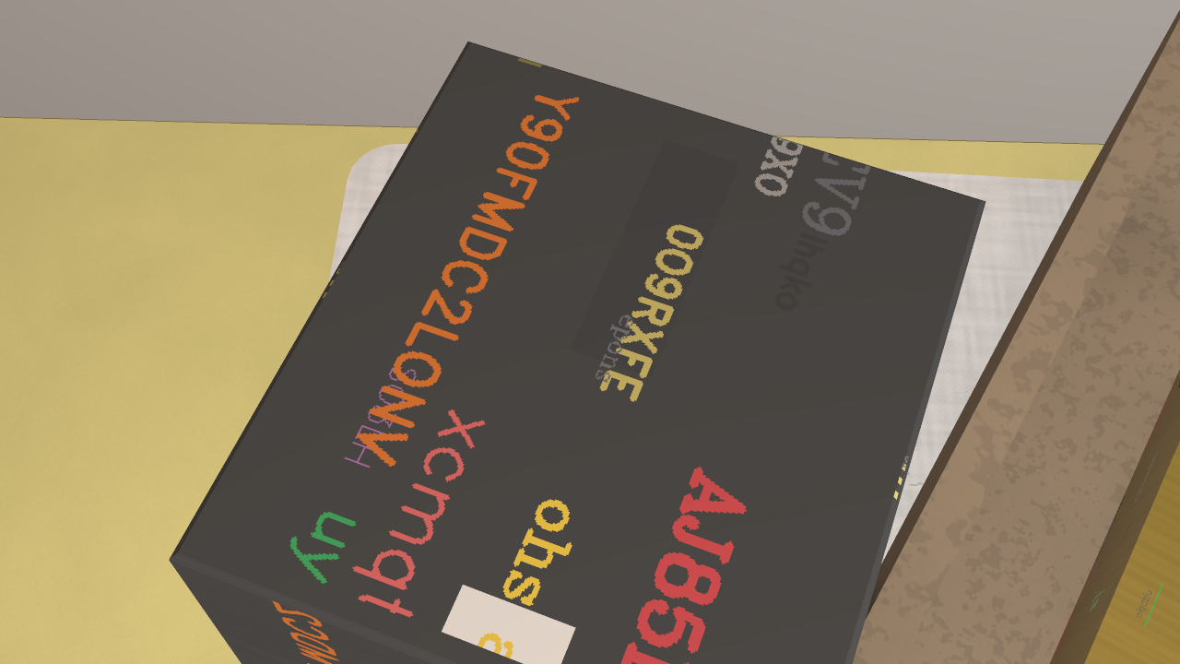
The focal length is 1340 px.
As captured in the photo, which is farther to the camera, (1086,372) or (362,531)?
(1086,372)

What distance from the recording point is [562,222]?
16.3 cm

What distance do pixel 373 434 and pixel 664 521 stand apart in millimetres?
33

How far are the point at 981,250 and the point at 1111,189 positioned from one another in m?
0.14

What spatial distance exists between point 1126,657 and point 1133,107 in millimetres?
124

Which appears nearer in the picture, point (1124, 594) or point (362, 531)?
point (362, 531)

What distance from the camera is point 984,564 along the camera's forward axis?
1.174 ft

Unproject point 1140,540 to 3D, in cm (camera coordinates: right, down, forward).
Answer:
(13.2, 5.0, 32.1)

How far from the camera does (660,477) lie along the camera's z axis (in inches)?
5.74

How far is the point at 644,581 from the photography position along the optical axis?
14.0cm

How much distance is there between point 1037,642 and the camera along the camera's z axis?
347 mm

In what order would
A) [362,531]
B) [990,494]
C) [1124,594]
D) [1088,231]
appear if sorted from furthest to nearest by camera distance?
[990,494], [1124,594], [1088,231], [362,531]

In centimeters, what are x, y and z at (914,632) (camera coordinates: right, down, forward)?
(5.5, 5.1, 22.8)

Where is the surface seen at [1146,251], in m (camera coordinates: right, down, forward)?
(0.170, -0.025, 0.410)

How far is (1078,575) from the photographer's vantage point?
357 millimetres

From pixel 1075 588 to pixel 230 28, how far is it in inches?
21.19

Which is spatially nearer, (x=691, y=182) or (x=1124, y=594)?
(x=691, y=182)

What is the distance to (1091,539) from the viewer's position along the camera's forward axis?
0.36 metres

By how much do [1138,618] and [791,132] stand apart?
51.2 centimetres

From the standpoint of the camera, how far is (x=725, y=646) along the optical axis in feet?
0.45

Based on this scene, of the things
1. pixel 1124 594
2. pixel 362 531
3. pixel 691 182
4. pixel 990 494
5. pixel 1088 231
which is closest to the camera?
pixel 362 531

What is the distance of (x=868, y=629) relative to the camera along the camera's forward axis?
0.23m
